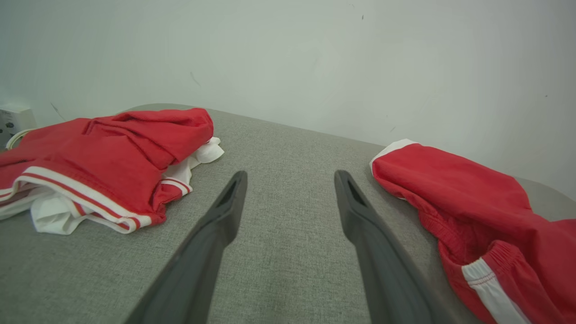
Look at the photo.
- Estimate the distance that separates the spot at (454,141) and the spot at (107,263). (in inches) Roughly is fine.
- 31 in
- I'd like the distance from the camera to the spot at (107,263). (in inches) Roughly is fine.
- 6 in
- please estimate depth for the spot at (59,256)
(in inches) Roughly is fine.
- 6 in
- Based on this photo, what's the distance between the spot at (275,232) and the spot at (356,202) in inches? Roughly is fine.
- 6 in
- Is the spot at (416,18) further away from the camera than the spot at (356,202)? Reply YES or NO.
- YES
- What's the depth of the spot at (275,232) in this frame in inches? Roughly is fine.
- 8 in
